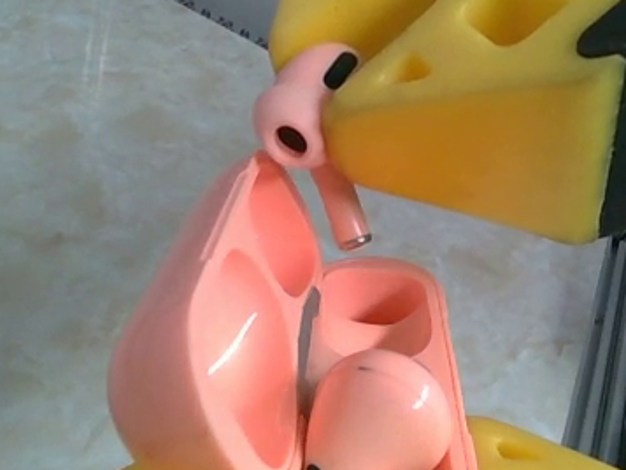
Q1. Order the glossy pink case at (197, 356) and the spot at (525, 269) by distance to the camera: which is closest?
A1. the glossy pink case at (197, 356)

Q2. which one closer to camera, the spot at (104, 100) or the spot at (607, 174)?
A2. the spot at (607, 174)

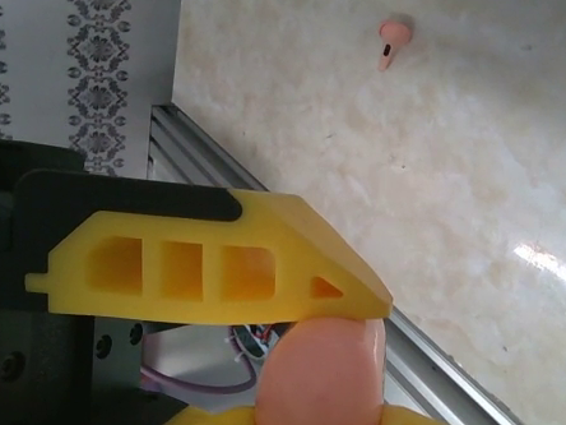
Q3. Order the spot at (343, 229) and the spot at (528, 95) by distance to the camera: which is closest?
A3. the spot at (528, 95)

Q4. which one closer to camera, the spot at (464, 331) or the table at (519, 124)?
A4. the table at (519, 124)

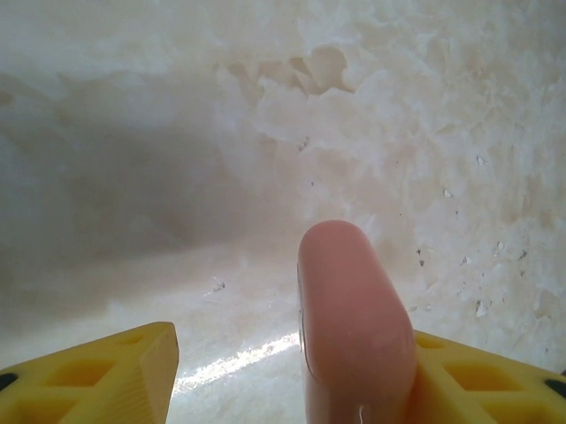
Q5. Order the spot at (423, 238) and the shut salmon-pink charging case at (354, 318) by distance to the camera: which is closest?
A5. the shut salmon-pink charging case at (354, 318)

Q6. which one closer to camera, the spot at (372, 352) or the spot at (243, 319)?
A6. the spot at (372, 352)

